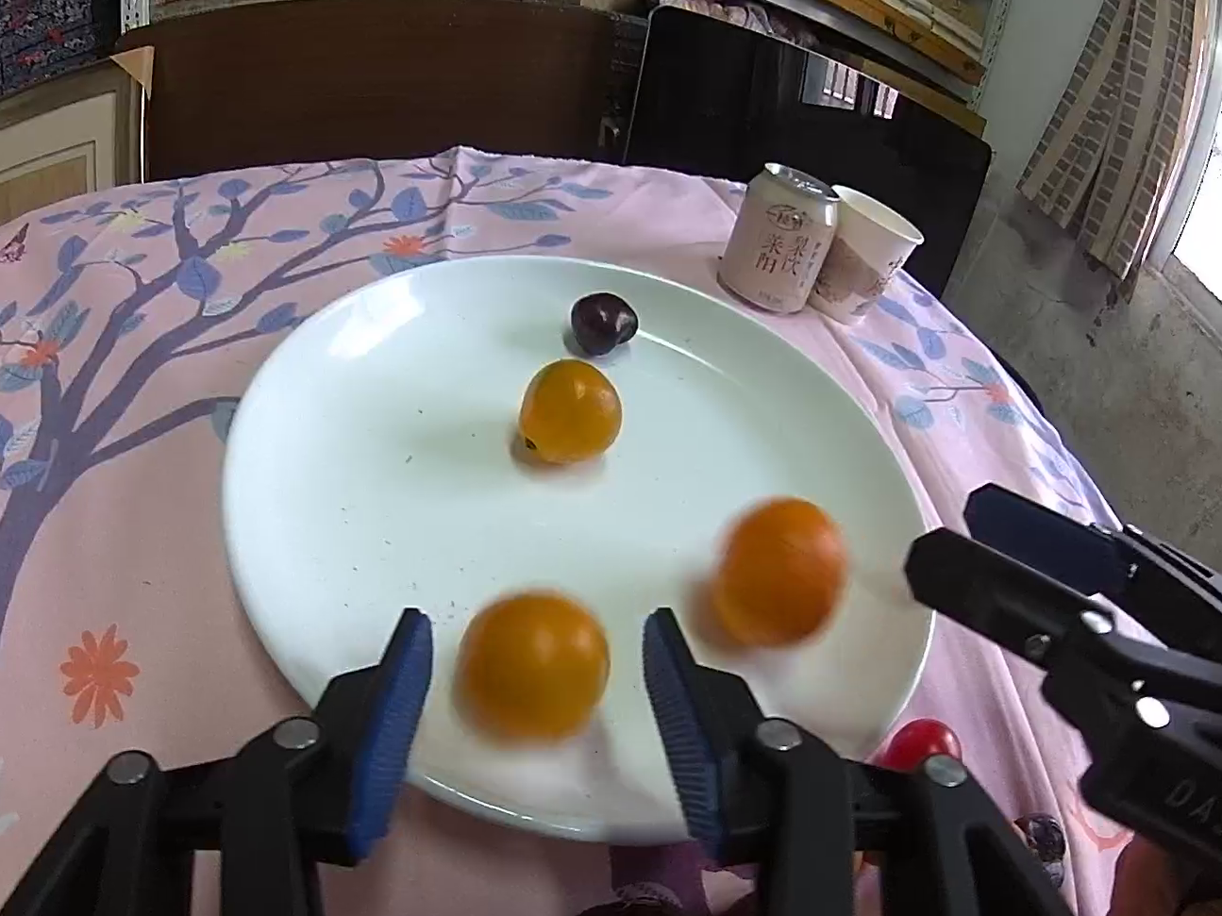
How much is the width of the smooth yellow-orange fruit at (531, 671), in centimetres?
3.8 cm
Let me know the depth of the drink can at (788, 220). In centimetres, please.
30.6 cm
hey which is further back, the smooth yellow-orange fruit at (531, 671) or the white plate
the white plate
